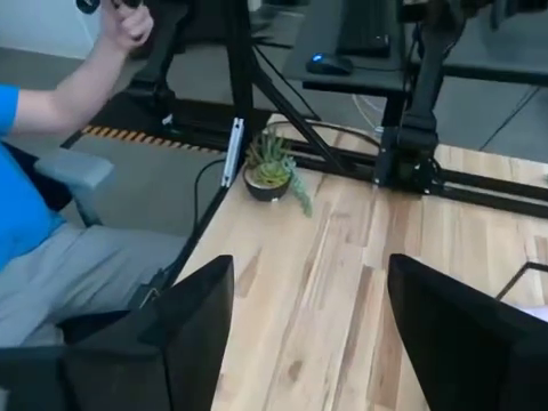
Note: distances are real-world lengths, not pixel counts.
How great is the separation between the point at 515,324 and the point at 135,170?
7.535 ft

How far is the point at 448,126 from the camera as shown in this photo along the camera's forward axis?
2.31 meters

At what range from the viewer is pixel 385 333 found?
1.965ft

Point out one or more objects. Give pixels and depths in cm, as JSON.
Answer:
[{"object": "person", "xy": [13, 230], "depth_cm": 83.5}]

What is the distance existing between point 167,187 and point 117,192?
27.6 centimetres

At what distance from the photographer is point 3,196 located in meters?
0.82

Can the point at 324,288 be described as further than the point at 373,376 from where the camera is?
Yes

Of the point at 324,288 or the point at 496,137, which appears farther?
the point at 496,137

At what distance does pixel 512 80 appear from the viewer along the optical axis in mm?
902

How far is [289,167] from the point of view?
774 millimetres

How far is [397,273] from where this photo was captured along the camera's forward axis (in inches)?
3.92

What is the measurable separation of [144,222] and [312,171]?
131.2 cm

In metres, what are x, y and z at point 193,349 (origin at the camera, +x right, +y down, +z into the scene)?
(-0.015, 0.027, 0.070)

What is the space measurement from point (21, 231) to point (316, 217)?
67.2 cm

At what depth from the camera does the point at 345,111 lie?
2.19 metres

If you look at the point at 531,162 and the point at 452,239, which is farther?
the point at 531,162

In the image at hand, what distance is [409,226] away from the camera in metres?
0.74

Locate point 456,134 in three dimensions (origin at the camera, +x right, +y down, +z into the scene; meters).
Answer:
(1.121, -0.439, 2.255)
